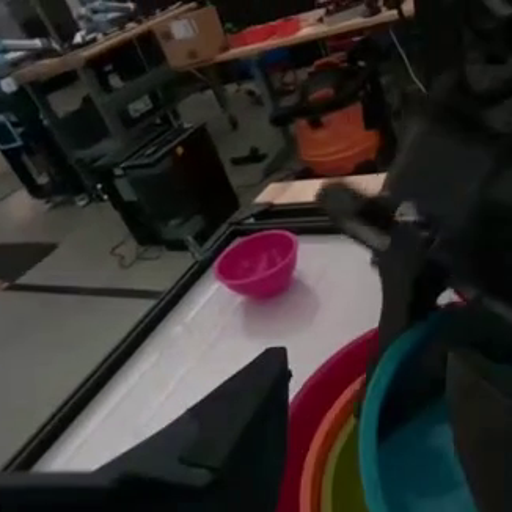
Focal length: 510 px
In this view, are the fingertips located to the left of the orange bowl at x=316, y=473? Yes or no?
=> No
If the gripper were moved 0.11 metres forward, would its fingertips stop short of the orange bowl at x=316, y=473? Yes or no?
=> Yes
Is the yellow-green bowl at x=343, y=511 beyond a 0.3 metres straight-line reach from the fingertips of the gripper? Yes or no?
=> No
